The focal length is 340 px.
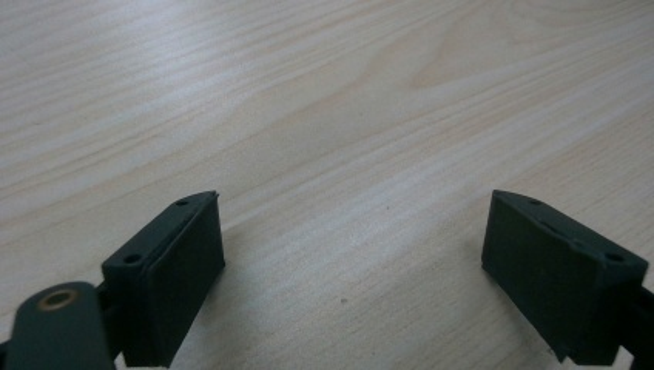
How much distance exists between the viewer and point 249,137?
126mm

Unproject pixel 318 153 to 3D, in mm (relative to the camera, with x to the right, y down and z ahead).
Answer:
(-3, -12, 124)

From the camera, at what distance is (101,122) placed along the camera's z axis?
0.129 m

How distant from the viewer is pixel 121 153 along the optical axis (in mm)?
122

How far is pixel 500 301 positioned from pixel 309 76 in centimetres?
10.9

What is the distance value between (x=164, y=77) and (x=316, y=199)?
0.283 feet

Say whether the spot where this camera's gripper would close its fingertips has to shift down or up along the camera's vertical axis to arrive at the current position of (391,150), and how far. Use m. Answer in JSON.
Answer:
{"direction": "up", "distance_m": 0.020}

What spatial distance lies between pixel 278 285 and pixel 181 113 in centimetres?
7.9

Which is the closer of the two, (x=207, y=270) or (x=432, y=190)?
(x=207, y=270)

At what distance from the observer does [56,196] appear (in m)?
0.114

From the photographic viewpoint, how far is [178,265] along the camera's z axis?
68mm

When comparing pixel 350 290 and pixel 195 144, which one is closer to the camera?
pixel 350 290

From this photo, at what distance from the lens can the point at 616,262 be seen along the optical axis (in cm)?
5.8

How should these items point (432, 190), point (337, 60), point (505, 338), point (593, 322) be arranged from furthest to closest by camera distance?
point (337, 60) → point (432, 190) → point (505, 338) → point (593, 322)

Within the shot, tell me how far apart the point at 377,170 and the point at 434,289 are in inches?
1.73

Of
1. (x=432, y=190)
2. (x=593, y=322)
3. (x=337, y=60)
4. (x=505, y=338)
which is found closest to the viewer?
(x=593, y=322)

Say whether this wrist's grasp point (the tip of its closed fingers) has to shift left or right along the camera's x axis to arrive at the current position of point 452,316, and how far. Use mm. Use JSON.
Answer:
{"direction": "right", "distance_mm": 27}

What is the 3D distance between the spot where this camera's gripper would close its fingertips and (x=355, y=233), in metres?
0.009

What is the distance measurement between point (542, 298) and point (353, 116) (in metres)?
0.087

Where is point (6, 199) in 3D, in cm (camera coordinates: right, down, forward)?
(-10.8, 0.5, 11.3)

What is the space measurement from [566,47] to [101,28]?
217 mm

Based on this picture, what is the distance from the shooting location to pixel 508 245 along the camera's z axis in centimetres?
8.1

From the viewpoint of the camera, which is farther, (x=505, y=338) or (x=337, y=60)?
(x=337, y=60)

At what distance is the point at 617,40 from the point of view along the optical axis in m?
0.157

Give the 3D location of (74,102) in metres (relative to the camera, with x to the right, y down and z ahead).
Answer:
(-0.101, -0.033, 0.133)

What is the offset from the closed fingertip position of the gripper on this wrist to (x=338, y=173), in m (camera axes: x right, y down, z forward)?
(-0.006, -0.012, 0.006)

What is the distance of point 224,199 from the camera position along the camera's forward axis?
11.4 centimetres
